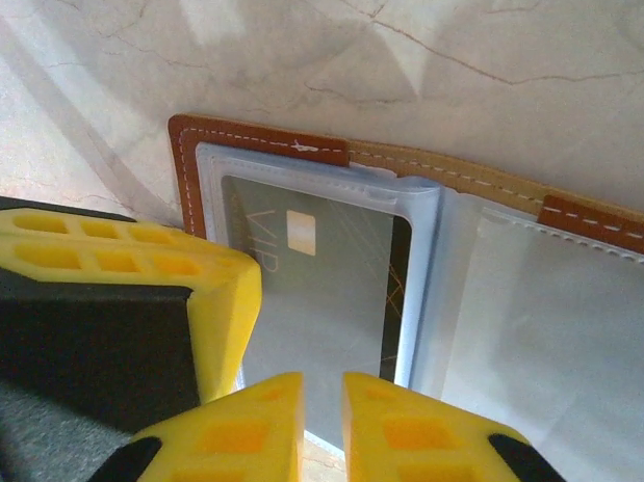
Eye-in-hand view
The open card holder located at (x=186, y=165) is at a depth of 12 centimeters.
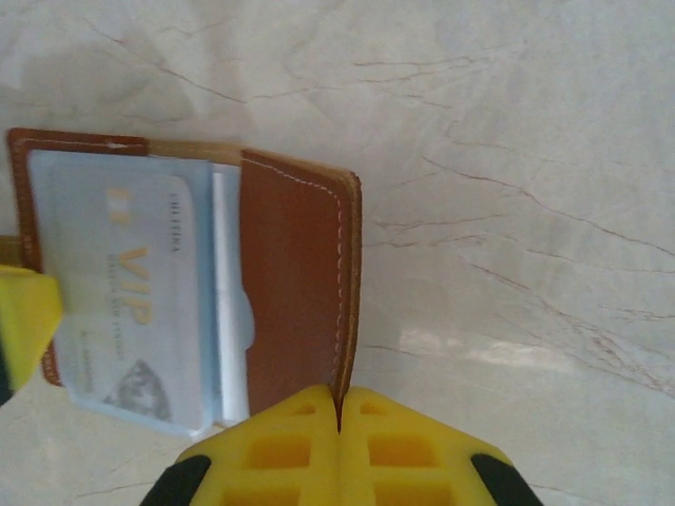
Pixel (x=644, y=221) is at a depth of 10 centimeters.
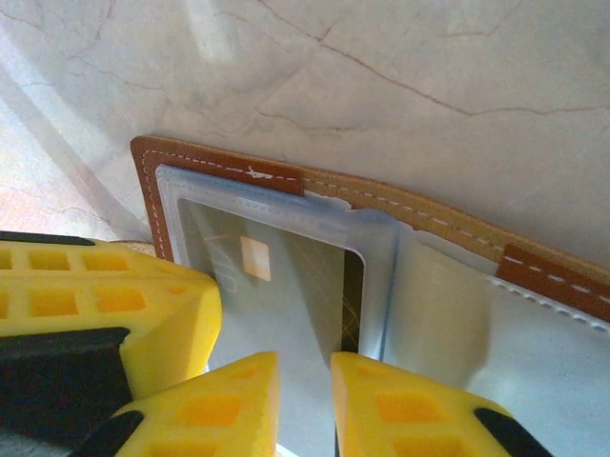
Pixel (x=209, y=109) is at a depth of 9 centimeters.
